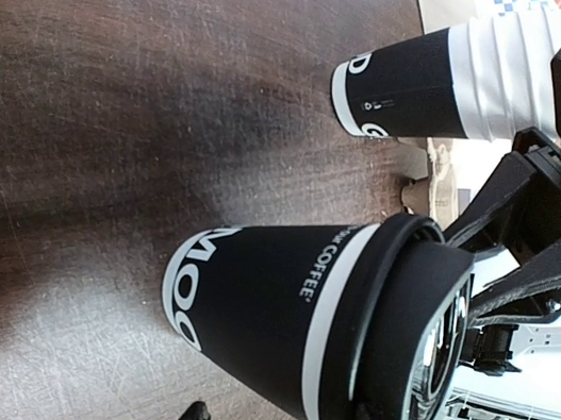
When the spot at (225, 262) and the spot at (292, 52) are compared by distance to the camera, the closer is the spot at (225, 262).
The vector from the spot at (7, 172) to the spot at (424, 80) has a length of 22.2 cm.
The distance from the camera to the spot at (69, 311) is 12.7 cm.
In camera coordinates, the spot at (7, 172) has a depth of 10.6 cm.
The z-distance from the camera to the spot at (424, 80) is 20.2 cm.
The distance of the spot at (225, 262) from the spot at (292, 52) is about 15.5 cm.
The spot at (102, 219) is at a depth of 13.8 cm.
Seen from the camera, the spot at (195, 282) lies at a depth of 14.2 cm.
